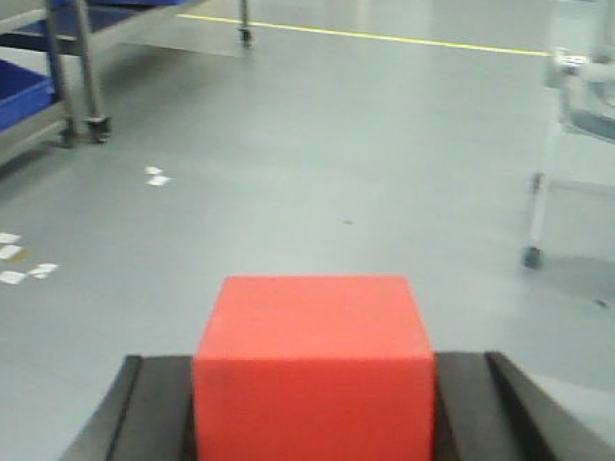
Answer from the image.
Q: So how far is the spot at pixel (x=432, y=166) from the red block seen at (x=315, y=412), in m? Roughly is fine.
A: 2.3 m
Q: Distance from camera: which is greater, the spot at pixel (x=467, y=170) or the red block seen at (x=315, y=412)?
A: the spot at pixel (x=467, y=170)
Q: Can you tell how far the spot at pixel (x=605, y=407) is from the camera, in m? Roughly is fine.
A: 1.4 m
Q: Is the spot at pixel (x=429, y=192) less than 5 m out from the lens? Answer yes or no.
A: yes
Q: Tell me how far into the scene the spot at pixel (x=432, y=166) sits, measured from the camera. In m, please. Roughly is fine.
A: 2.4 m
